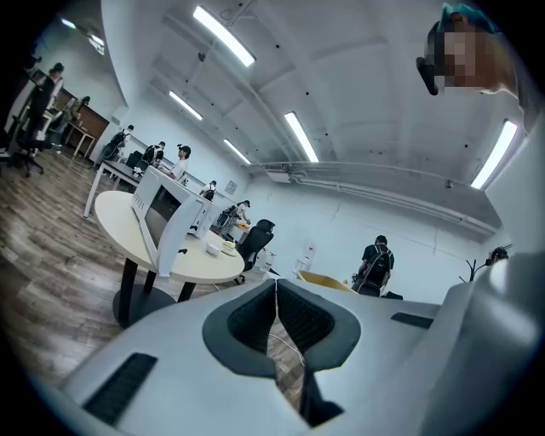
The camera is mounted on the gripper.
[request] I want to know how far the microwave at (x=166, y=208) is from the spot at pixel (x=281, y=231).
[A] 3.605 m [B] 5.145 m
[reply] [A] 3.605 m
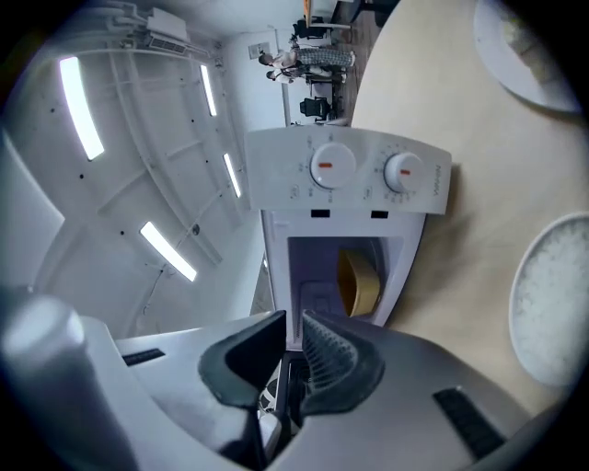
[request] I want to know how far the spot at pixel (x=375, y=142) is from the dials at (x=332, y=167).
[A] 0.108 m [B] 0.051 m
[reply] [B] 0.051 m
